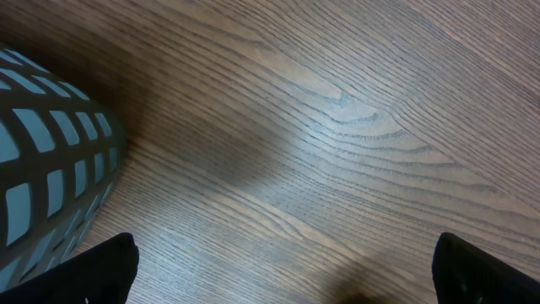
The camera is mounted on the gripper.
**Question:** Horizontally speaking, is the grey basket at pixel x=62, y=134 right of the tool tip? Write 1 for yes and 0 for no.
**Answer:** 0

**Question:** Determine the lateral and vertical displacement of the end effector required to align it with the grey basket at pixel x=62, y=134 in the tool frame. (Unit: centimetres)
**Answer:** Left by 10.0 centimetres, up by 2.2 centimetres.

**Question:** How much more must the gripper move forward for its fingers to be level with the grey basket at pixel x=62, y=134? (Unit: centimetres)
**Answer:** 5.1 centimetres.

